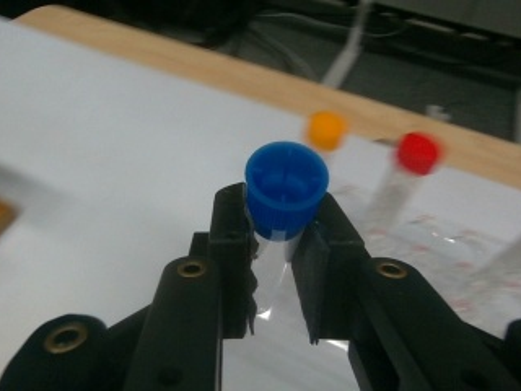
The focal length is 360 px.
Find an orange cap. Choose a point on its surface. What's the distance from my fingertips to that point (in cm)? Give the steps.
Where the fingertips would meet: at (263, 215), depth ≈ 11.2 cm
Orange cap: at (326, 132), depth ≈ 18.1 cm
Ahead = object depth - fingertip depth = 18.1 - 11.2 = 6.9 cm
Right of the fingertips ≈ 3.8 cm
Down from the fingertips ≈ -3.8 cm
Distance = sqrt(ahead^2 + right^2 + down^2) = sqrt(6.9^2 + 3.8^2 + (-3.8)^2) = 8.7 cm
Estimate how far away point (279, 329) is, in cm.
23.6
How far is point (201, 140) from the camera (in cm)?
34.6
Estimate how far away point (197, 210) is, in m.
0.294
